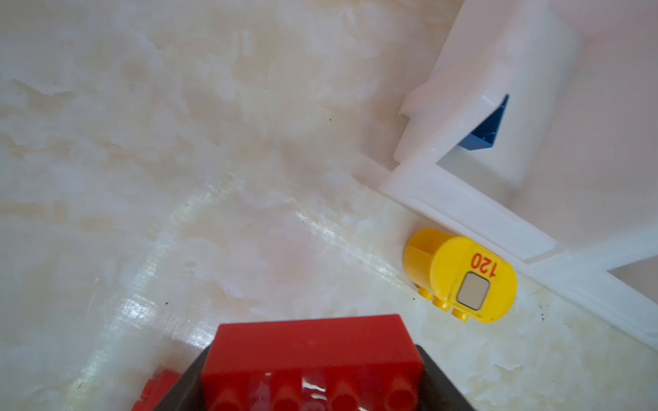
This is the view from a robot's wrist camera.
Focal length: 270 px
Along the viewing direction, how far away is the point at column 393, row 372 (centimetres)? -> 7.7 centimetres
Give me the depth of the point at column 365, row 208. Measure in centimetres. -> 18.3 centimetres
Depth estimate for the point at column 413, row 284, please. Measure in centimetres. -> 19.6 centimetres
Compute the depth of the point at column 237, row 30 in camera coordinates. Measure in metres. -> 0.155 metres
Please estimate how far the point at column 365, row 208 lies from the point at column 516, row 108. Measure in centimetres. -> 13.0 centimetres
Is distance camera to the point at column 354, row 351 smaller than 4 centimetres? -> nope
